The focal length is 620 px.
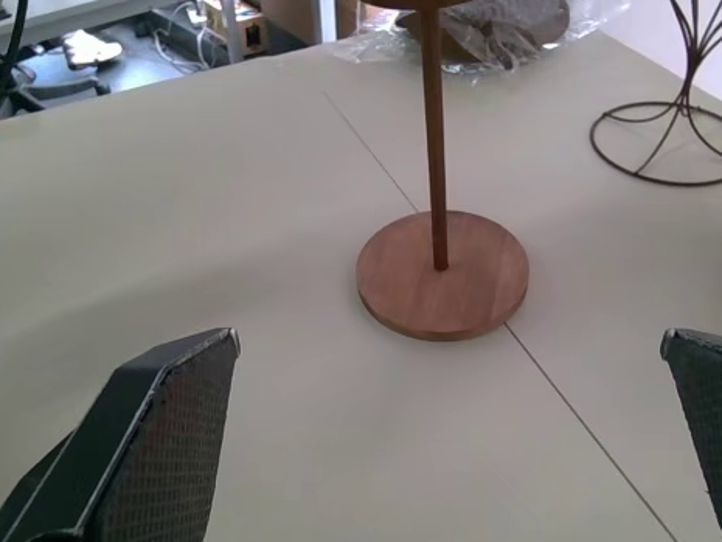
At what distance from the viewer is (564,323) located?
1.555 ft

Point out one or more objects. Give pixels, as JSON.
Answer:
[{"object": "wire stand", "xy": [687, 90]}]

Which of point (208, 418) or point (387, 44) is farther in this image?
point (387, 44)

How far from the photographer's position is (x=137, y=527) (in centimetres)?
6.4

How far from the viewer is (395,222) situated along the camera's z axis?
0.556 meters

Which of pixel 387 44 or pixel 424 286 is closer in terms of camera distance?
pixel 424 286

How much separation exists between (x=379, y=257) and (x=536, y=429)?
0.645ft

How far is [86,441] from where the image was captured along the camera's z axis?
2.52 inches

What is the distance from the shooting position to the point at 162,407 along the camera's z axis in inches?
2.80

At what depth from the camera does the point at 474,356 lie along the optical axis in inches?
17.88

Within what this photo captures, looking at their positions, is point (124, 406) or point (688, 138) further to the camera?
point (688, 138)

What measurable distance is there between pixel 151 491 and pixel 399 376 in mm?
383

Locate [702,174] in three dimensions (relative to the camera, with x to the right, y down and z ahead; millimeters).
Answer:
(338, -95, 606)

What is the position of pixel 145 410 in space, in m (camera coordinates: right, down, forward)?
(-0.024, 0.016, 0.068)

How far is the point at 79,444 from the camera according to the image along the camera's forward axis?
0.064 metres

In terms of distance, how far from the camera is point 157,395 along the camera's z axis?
0.231 feet

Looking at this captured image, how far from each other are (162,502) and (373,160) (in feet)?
1.940

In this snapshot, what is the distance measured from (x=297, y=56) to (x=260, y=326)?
47.8 centimetres
